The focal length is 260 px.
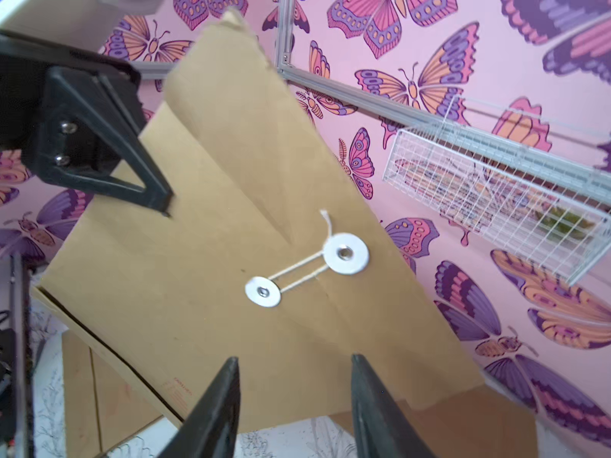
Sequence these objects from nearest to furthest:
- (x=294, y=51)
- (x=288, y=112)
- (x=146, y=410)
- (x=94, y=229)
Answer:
(x=288, y=112) → (x=94, y=229) → (x=146, y=410) → (x=294, y=51)

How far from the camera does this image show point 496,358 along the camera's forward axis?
1.865 feet

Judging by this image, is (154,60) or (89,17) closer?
(89,17)

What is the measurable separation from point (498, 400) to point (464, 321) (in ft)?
0.464

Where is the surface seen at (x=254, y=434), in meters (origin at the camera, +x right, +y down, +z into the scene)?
(-0.085, 0.311, 0.421)

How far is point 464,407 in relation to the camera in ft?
1.661

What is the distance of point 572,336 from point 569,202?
0.723 feet

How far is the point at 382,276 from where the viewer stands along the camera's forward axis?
13.5cm

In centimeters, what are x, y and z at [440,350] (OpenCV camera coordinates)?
(7.3, 6.1, 14.4)

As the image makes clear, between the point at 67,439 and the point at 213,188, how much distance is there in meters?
0.493

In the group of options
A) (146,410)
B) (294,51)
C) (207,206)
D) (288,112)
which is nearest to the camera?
(288,112)

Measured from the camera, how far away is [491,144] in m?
0.439

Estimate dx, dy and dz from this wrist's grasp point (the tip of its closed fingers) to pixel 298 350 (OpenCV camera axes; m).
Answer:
(-0.001, 0.026, 0.075)

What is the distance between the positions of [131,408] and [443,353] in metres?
0.493

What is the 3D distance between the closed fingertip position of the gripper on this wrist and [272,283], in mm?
64

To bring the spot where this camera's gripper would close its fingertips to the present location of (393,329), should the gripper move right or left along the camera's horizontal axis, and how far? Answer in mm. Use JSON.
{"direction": "right", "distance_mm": 51}

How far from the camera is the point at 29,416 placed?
38.9 cm

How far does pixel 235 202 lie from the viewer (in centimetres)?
14.3

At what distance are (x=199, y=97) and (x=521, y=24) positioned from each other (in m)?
0.526

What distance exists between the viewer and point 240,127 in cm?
12.5

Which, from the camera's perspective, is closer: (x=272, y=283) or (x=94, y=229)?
(x=272, y=283)

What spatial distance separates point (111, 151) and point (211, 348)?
0.150m

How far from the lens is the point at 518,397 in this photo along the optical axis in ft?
1.823

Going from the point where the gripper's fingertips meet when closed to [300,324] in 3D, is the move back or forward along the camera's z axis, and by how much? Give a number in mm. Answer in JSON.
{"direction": "forward", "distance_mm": 66}

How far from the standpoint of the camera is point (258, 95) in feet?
0.386

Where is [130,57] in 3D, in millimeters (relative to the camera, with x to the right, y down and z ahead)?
(-390, -356, 551)

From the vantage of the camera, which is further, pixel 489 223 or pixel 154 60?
pixel 154 60
